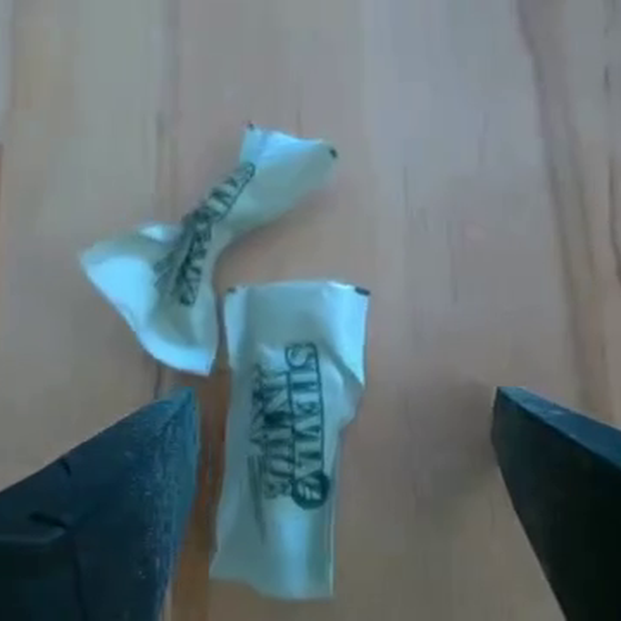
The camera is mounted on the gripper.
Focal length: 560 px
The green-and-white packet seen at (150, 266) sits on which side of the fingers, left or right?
left
